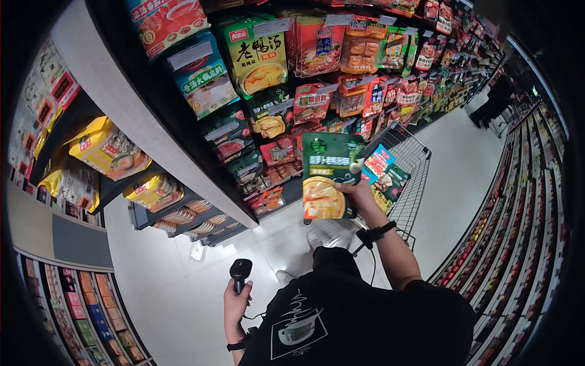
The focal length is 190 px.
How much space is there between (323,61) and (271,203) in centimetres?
113.1

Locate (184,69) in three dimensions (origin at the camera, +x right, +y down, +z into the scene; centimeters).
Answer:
(-28.8, -30.8, 37.1)

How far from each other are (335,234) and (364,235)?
3.758 ft

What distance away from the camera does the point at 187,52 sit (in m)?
0.274

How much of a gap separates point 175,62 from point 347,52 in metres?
0.647

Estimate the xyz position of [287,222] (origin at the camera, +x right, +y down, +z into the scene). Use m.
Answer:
(-0.040, 0.328, 1.564)

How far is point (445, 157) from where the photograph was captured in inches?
68.02

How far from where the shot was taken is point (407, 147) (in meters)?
1.170

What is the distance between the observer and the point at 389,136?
1.239m

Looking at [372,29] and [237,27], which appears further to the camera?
[372,29]

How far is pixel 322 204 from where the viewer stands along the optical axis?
538 mm

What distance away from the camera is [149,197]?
20.82 inches

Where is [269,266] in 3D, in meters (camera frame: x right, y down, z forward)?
(-0.184, 0.684, 1.444)

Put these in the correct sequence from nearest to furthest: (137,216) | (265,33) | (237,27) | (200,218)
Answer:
(265,33) → (237,27) → (137,216) → (200,218)

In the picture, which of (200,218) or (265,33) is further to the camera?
(200,218)

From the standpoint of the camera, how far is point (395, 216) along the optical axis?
1.033 metres

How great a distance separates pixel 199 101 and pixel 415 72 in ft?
4.051

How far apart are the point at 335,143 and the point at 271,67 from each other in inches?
12.92

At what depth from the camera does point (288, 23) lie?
327 millimetres

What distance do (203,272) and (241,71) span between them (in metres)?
1.676

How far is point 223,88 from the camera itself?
48.9 centimetres

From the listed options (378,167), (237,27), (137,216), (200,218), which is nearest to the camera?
(237,27)

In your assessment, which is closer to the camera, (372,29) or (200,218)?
(372,29)
